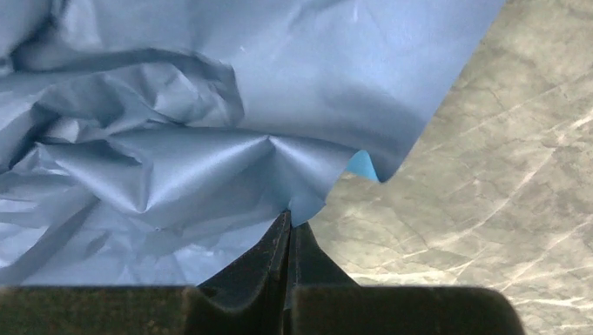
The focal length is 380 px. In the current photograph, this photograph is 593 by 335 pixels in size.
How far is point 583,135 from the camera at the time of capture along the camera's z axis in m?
0.128

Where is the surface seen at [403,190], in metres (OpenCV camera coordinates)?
(0.045, 0.010, 0.157)

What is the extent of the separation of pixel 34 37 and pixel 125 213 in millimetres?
74

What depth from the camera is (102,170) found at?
14.8 centimetres

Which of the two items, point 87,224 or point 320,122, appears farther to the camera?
point 87,224

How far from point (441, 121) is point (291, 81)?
0.184 feet

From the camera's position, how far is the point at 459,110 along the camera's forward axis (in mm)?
132

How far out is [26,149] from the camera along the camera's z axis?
15.6 cm

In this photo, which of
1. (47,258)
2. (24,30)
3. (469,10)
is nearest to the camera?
(469,10)

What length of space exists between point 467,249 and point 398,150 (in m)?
0.065

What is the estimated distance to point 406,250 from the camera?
17.6cm

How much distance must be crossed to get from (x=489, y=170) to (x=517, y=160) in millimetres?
10

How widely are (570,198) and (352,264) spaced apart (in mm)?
99

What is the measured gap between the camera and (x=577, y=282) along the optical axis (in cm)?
16.8

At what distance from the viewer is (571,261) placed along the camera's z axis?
16.1 cm

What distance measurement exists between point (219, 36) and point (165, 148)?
0.151 ft

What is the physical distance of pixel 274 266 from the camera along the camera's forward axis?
0.091 m

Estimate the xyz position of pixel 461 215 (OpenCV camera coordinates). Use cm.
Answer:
(7.1, 2.0, 15.8)

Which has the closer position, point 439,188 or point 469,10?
point 469,10

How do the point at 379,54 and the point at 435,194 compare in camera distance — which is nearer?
the point at 379,54

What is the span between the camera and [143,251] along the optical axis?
0.561 feet

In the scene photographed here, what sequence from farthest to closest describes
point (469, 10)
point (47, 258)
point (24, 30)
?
point (47, 258) > point (24, 30) > point (469, 10)

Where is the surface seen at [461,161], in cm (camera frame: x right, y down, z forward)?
(6.4, -0.2, 14.3)
